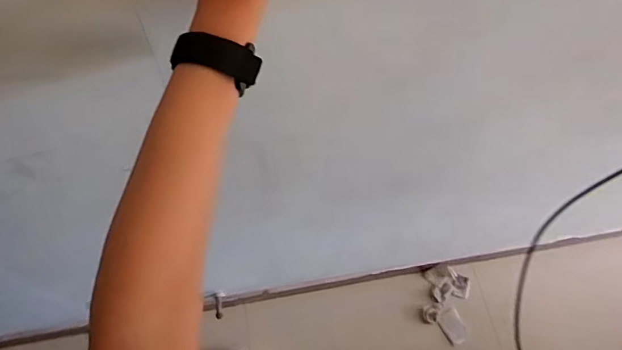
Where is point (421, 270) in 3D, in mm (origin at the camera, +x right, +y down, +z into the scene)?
(384, 331, 1524)

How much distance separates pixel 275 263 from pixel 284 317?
0.25 m

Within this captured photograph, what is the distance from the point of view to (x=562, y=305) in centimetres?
139.2

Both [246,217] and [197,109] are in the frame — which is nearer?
[197,109]

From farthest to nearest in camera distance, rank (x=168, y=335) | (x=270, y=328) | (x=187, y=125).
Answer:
(x=270, y=328), (x=187, y=125), (x=168, y=335)

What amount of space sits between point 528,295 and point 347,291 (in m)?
0.60

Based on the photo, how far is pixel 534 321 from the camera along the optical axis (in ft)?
4.84

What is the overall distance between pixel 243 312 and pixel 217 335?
0.11 metres

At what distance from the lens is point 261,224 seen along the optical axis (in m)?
1.32

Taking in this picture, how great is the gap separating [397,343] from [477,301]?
0.31 metres

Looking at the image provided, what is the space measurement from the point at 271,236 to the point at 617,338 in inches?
41.29

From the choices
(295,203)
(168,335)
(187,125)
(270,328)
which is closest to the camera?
(168,335)

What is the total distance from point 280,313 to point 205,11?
4.267 ft

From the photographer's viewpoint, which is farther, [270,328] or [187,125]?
[270,328]

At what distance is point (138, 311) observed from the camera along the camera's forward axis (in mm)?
254

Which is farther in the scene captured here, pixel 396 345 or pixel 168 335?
pixel 396 345

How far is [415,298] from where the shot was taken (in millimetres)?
1470

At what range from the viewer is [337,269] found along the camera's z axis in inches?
52.42

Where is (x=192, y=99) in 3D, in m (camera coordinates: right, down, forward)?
(-0.079, -0.050, 0.293)

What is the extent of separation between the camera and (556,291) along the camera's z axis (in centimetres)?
139.5

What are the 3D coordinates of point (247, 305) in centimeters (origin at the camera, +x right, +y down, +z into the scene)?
(-21.0, 42.9, 145.1)

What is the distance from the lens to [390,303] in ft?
4.86

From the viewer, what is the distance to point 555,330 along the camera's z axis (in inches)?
56.47
